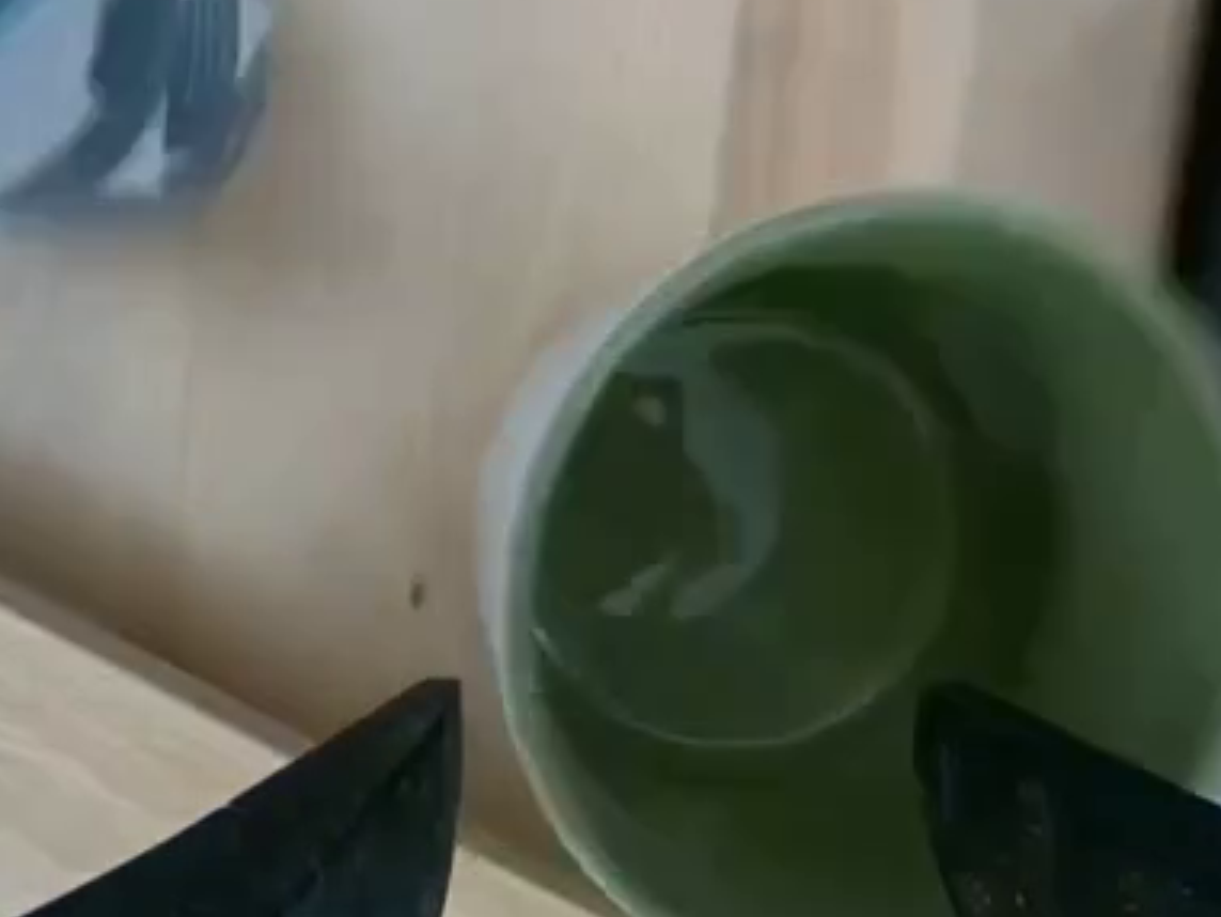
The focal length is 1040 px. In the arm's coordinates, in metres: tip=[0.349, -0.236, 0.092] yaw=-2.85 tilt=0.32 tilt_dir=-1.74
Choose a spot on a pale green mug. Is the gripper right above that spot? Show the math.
Pale green mug: at (789, 591)
Going straight down, the gripper lands at: (570, 602)
Offset right in the picture ≈ 0.044 m
Offset up in the picture ≈ 0.001 m
Picture right, in the arm's axes = (cos(yaw), sin(yaw)) = (cos(-2.85), sin(-2.85)) = (-0.958, -0.287)
Picture up, in the arm's axes = (-sin(yaw), cos(yaw)) = (0.287, -0.958)
Move = offset right * picture right + offset up * picture up = 0.044 * (-0.958, -0.287) + 0.001 * (0.287, -0.958) = (-0.042, -0.014) m
Goal = tip + move = (0.349, -0.236) + (-0.042, -0.014) = (0.307, -0.250) m
Length of the move = sqrt((-0.042)^2 + (-0.014)^2) = 0.044 m
Lined up (within 0.02 m)? 0.044 >= 0.02, so no
